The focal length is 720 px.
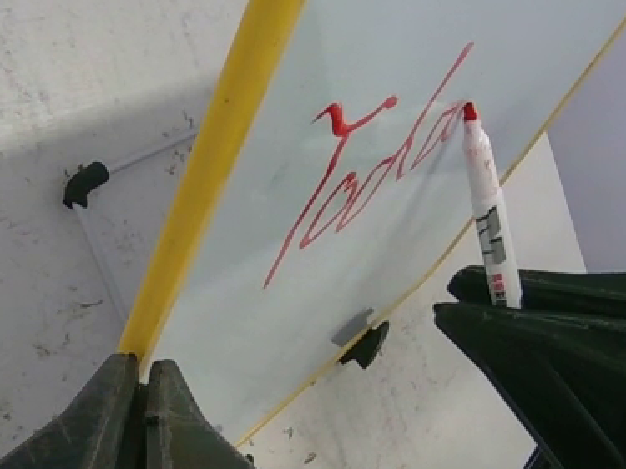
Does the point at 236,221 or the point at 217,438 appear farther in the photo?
the point at 236,221

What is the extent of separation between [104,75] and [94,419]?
0.904ft

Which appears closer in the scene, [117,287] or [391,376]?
[117,287]

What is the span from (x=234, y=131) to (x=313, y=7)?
20 millimetres

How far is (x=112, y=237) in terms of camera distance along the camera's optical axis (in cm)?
33.0

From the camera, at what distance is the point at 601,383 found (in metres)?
0.264

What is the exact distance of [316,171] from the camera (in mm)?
156

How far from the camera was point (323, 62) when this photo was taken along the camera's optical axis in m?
0.120

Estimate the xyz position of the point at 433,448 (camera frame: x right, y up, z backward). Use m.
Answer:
(0.084, -0.152, -0.529)

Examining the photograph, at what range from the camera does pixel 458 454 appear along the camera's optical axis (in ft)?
1.825

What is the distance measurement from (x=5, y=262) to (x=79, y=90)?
93 millimetres

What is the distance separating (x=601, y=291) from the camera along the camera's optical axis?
27.5 cm

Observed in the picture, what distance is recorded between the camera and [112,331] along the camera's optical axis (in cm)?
32.1

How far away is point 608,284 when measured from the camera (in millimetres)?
279

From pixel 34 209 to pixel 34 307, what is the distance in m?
0.043

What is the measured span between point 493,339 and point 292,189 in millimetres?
148

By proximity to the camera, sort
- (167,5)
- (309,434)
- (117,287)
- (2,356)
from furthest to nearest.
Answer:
(309,434), (167,5), (117,287), (2,356)

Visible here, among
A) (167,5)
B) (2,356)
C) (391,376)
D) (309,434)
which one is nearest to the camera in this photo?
(2,356)

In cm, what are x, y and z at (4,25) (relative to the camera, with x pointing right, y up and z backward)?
(-13.4, 9.2, -30.3)

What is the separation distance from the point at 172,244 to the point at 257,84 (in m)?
0.032

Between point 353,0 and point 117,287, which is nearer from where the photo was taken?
point 353,0

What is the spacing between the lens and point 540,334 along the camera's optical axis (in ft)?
0.868

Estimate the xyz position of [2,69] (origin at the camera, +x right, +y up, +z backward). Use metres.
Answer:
(-0.133, 0.072, -0.298)
